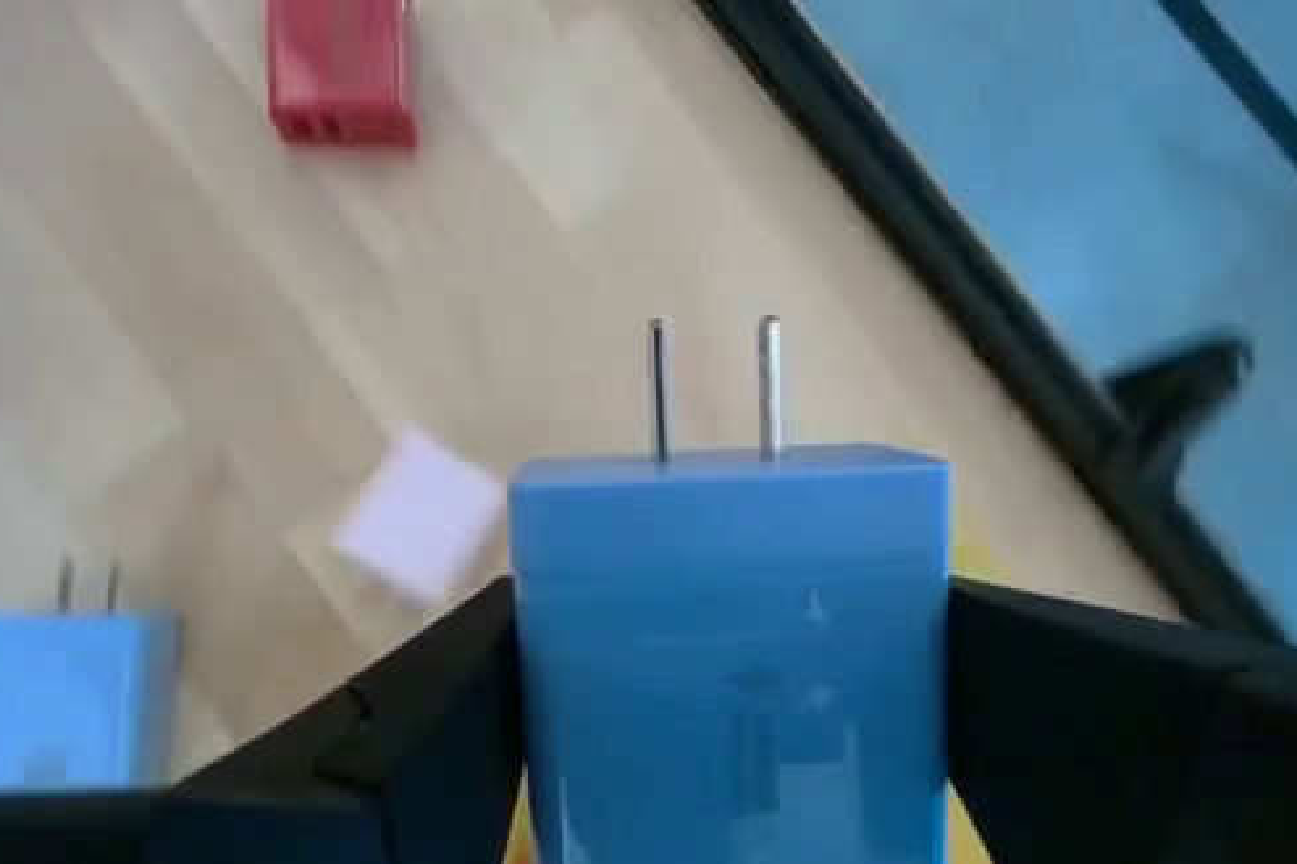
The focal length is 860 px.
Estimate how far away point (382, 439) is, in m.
0.288
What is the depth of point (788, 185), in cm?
32.5
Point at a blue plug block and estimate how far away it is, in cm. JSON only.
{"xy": [731, 618], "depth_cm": 8.6}
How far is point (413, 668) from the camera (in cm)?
7.7
